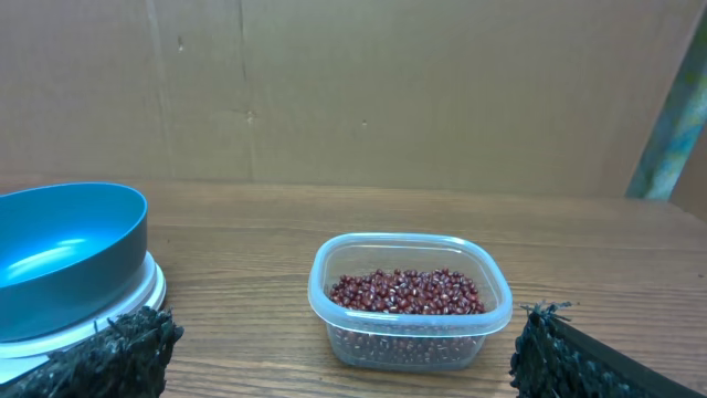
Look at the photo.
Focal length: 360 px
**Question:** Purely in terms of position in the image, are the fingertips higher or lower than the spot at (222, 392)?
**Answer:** higher

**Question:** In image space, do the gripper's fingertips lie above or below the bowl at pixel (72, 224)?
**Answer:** below

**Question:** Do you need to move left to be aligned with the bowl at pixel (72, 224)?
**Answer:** yep

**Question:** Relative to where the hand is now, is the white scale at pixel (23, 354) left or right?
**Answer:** left

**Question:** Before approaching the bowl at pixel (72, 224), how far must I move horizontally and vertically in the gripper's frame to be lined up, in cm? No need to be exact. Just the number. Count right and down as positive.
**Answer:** [-29, 11]

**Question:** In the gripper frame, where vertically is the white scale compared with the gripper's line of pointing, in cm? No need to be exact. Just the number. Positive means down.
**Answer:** 14

